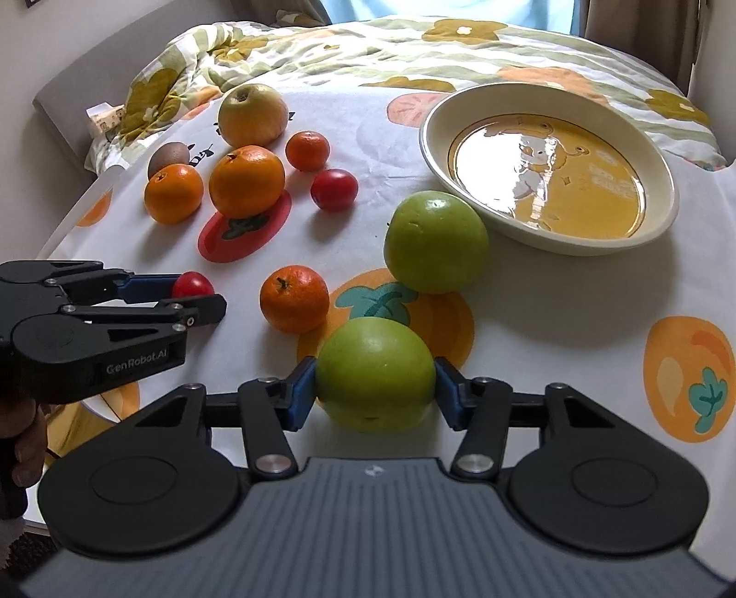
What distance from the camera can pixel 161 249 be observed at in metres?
0.27

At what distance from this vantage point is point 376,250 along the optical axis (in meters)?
0.22

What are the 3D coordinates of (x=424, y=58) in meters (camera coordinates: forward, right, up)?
(0.803, 0.148, 0.633)

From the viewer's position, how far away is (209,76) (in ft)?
3.06

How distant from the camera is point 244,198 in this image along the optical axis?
233 mm

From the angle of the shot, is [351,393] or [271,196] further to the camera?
[271,196]

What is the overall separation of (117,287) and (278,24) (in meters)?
1.83

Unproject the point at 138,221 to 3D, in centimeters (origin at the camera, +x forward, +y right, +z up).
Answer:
(30.0, -25.0, 6.7)

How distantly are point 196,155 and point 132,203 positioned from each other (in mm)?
97

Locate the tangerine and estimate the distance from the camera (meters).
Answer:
[294, 299], 0.177 meters

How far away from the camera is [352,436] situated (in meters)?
0.16

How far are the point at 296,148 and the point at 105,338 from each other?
0.689 ft

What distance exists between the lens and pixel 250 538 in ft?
0.12

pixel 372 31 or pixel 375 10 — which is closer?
pixel 372 31

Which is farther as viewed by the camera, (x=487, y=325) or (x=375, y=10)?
(x=375, y=10)

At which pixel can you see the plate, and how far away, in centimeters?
(547,175), 22.5 centimeters

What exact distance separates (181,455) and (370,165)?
25.5cm

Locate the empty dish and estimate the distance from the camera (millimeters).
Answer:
[432,137], 233 millimeters

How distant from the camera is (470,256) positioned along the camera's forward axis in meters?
0.17

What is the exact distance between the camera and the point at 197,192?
0.27 meters
